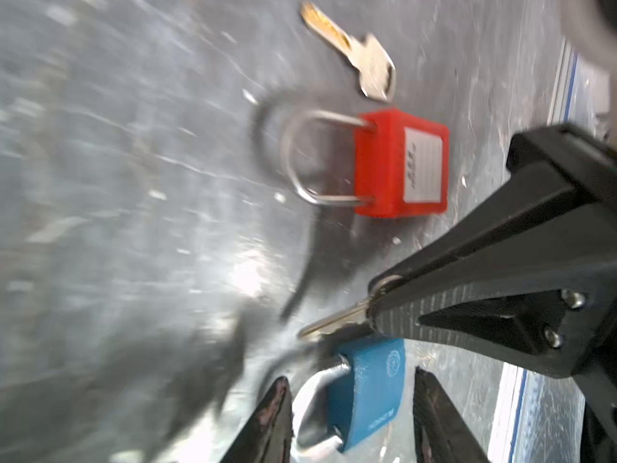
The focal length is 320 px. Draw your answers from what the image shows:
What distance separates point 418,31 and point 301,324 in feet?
0.47

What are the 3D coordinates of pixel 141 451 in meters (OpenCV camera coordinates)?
(-0.042, 0.052, 0.092)

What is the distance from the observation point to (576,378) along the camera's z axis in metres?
0.11

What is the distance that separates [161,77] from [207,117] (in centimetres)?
1.3

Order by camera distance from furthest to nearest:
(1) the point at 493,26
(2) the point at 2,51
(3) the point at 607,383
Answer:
(1) the point at 493,26
(3) the point at 607,383
(2) the point at 2,51

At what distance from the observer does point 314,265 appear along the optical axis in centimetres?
12.2

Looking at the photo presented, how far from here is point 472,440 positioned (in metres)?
0.06

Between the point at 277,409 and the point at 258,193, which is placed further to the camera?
the point at 258,193

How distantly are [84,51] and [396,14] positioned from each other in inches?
4.90

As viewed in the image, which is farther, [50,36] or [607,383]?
[607,383]

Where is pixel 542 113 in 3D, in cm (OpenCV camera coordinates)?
(24.6, -11.6, 29.8)

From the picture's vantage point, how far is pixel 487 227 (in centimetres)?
10.2

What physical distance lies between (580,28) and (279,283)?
0.11m

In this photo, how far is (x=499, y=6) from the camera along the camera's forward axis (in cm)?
21.3

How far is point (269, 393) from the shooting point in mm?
86

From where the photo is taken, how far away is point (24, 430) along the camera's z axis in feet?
0.26

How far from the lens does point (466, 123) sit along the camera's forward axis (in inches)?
7.61

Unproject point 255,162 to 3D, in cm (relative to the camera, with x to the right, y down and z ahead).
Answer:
(-1.6, -2.1, 10.4)

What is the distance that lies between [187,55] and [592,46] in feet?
0.34

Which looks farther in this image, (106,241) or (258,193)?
(258,193)

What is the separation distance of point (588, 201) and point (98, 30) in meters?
0.14

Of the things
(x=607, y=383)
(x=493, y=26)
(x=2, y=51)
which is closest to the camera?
(x=2, y=51)

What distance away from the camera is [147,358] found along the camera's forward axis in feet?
0.30
